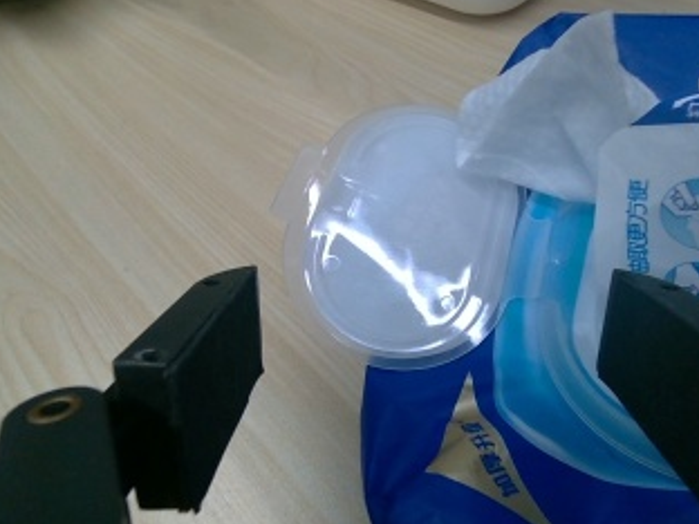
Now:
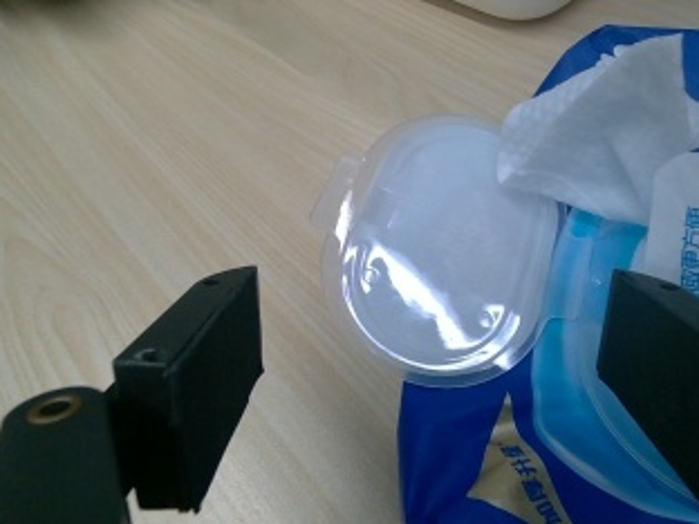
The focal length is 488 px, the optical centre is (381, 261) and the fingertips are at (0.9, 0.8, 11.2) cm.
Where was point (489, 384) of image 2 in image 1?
[452, 364]
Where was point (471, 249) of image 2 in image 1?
[432, 234]
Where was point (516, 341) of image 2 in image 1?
[478, 322]
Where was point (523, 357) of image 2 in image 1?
[484, 337]
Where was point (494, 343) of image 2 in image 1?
[455, 324]
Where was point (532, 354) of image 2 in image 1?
[493, 334]
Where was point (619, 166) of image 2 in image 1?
[571, 146]
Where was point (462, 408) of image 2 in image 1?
[424, 389]
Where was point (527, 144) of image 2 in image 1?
[482, 128]
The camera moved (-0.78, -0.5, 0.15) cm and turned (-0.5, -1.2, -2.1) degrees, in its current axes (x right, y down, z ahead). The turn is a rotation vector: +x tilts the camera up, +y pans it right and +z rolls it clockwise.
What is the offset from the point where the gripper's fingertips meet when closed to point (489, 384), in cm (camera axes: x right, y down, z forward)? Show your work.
Same point in image 1: (452, 364)
Lens distortion: small
Corrected for the turn = (452, 364) rotated by (0.5, 1.2, 2.1) degrees = (459, 363)
Shift in x = 459 − 489 = -30 px
Pixels from centre = 459 − 381 = 78 px
Depth = (focal length × move right − pixels from centre × move ahead) ÷ shift = (488 × (-0.78) − 78 × 0.15) ÷ (-30) = (-380.64 − 11.7) ÷ (-30) = -392.34 ÷ (-30) = 13.1 cm
Right of the camera = (x − centre x) × depth ÷ focal length = (489 − 381) × 13.1 ÷ 488 = 2.9 cm
Down from the camera = (y − centre y) × depth ÷ focal length = (384 − 261) × 13.1 ÷ 488 = 3.3 cm
From the fingertips = (right, down, depth) − fingertips = (2.9, 3.3, 13.1) − (0.9, 0.8, 11.2) = (2.0, 2.5, 1.9) cm
Between the fingers? no
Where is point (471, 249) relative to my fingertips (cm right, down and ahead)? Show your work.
Same point in image 1: (432, 234)
Lens distortion: small
Corrected for the turn = (432, 234) rotated by (0.5, 1.2, 2.1) degrees = (443, 232)
Shift in x = 443 − 471 = -28 px
Pixels from centre = 443 − 381 = 62 px
Depth = (focal length × move right − pixels from centre × move ahead) ÷ shift = (488 × (-0.78) − 62 × 0.15) ÷ (-28) = (-380.64 − 9.3) ÷ (-28) = -389.94 ÷ (-28) = 13.9 cm
Right of the camera = (x − centre x) × depth ÷ focal length = (471 − 381) × 13.9 ÷ 488 = 2.6 cm
Down from the camera = (y − centre y) × depth ÷ focal length = (249 − 261) × 13.9 ÷ 488 = -0.3 cm
From the fingertips = (right, down, depth) − fingertips = (2.6, -0.3, 13.9) − (0.9, 0.8, 11.2) = (1.7, -1.1, 2.7) cm
Between the fingers? no
